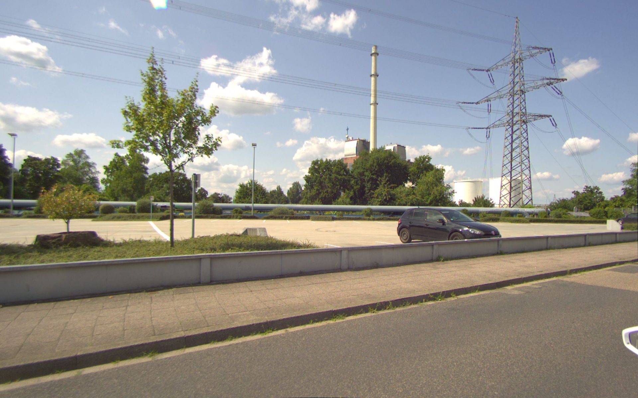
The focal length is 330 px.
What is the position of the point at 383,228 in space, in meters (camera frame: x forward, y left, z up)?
(18.05, -3.46, -1.45)

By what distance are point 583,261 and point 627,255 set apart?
2.98 metres

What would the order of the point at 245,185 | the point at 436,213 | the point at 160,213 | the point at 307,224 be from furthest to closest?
the point at 245,185, the point at 160,213, the point at 307,224, the point at 436,213

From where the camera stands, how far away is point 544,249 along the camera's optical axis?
404 inches

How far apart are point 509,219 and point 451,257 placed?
3321 cm

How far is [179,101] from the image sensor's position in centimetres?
691

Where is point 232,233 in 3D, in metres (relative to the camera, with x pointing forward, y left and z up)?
(7.29, 1.98, -0.70)

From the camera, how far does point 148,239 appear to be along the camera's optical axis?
626 centimetres

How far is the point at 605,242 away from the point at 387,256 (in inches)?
416

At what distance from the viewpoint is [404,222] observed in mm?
13750

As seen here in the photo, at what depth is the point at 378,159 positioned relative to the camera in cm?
7850

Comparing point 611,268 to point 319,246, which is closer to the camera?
point 319,246

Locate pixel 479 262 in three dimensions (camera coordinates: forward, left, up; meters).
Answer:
(7.69, -3.72, -1.37)

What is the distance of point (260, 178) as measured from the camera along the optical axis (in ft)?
229

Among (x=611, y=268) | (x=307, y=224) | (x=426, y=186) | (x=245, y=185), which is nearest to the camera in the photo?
(x=611, y=268)

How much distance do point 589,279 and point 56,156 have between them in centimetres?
9072

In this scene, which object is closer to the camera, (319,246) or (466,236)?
(319,246)

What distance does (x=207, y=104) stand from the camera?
750 centimetres

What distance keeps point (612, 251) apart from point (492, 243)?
4.02 meters

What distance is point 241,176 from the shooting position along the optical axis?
70033mm

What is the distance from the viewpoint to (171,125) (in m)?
6.70

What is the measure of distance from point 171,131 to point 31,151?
84124mm
